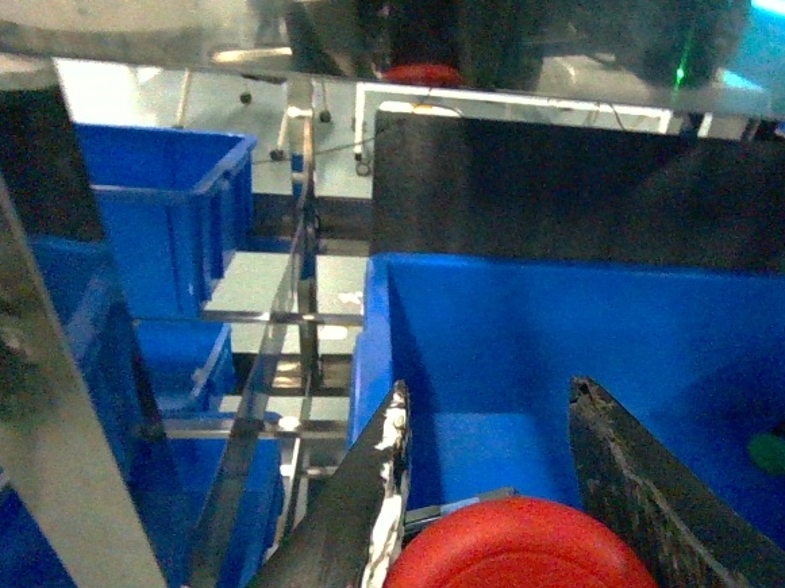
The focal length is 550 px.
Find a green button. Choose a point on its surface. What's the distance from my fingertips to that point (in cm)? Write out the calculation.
Where the fingertips would meet: at (491, 398), depth ~ 10.0 cm
Green button: at (770, 452), depth ~ 50.5 cm
Forward = object depth - fingertip depth = 50.5 - 10.0 = 40.5 cm
Right of the fingertips ~ 29.6 cm
Down from the fingertips ~ 14.3 cm
Distance = sqrt(forward**2 + right**2 + down**2) = sqrt(40.5**2 + 29.6**2 + 14.3**2) = 52.2 cm
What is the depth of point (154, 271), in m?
0.631
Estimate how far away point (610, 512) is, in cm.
8.3
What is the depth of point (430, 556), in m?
0.067
